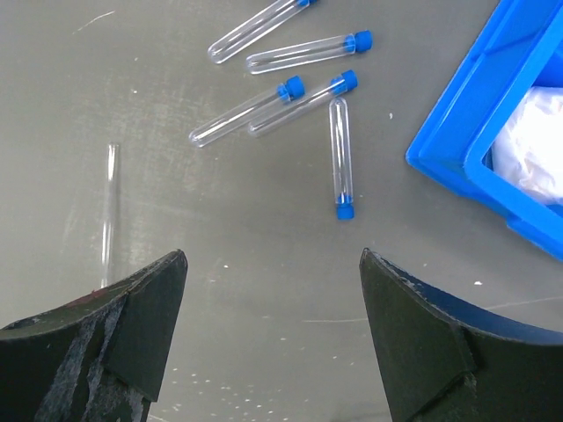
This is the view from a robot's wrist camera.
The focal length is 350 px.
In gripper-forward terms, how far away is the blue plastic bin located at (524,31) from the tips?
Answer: Still 0.13 m.
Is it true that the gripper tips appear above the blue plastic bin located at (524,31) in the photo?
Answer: No.
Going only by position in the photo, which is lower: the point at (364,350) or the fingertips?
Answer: In the photo, the point at (364,350) appears lower than the fingertips.
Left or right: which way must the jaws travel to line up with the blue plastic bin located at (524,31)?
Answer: I'd say right.
